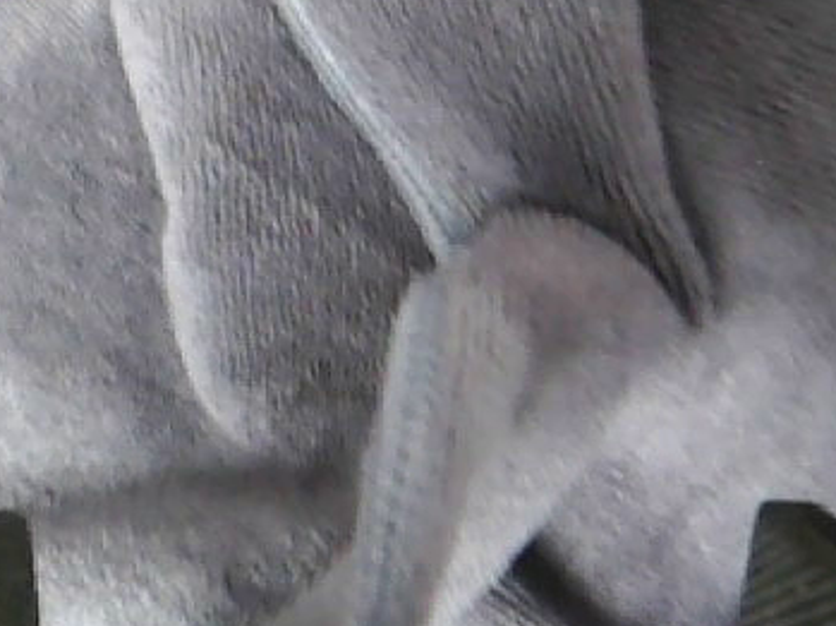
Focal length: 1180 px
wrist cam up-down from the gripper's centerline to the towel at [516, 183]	up 31 mm
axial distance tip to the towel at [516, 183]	42 mm
